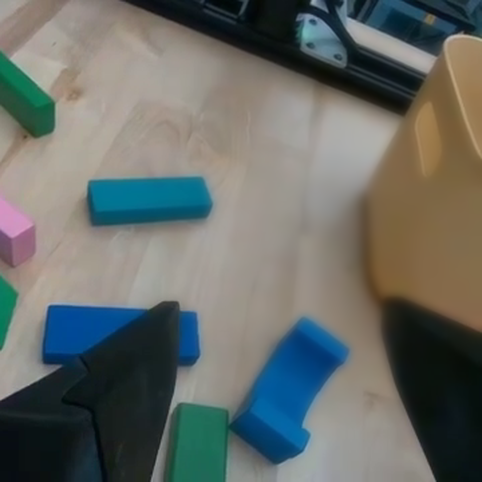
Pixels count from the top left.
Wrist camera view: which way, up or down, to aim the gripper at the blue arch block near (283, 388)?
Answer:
down
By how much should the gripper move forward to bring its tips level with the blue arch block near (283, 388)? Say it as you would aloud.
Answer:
eight centimetres
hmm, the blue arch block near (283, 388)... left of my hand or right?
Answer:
right
